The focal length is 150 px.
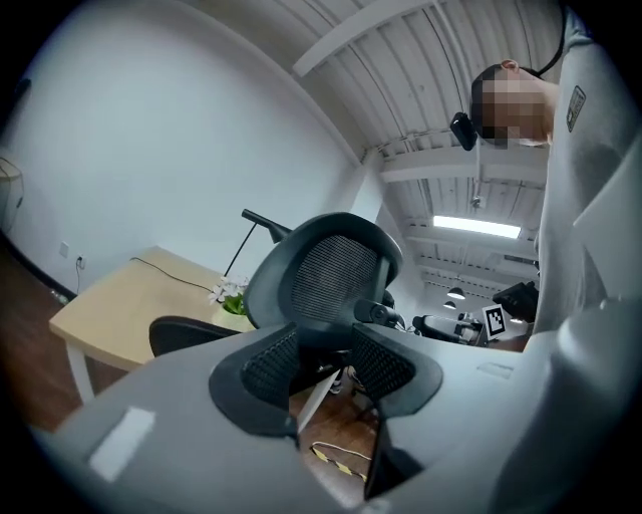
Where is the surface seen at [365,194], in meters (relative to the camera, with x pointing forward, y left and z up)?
(1.696, -0.513, 0.712)

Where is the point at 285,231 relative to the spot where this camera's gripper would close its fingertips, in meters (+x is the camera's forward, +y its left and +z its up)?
(0.586, 0.182, 0.160)

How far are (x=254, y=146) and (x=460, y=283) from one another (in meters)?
6.289

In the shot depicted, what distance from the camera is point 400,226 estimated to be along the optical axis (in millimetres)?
2915

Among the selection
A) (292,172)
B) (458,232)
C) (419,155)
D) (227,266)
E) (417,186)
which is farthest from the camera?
(458,232)

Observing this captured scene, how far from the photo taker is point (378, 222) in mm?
2415

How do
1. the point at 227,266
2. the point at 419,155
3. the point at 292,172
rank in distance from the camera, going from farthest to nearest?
the point at 419,155 > the point at 292,172 > the point at 227,266

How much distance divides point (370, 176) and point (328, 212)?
2.380 ft

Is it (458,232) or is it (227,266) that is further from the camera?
(458,232)

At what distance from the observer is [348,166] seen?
173.6cm

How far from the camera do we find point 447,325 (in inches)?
8.01

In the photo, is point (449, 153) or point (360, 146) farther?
point (360, 146)

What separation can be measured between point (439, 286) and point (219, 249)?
246.78 inches

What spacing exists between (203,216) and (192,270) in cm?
40.5

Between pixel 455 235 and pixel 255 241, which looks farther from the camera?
pixel 455 235

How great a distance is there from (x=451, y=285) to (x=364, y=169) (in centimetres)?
505.6

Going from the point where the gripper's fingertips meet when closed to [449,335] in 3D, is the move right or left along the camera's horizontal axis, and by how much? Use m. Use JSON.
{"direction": "right", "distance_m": 0.208}

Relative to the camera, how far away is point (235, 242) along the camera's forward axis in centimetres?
109.3

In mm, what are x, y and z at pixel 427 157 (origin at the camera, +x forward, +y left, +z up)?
(1384, -1236, 1139)

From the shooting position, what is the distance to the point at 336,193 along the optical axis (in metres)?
1.687

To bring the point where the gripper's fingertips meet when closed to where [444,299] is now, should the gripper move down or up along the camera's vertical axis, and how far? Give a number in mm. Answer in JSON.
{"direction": "down", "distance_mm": 1547}

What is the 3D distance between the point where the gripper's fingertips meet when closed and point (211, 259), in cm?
121.9

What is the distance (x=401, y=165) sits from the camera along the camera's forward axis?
63.27 inches

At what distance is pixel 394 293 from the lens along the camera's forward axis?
3.487 meters

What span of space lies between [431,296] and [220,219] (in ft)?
20.468

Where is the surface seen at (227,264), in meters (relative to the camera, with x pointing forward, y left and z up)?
(1.080, 0.752, -0.083)

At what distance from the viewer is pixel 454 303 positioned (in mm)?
4078
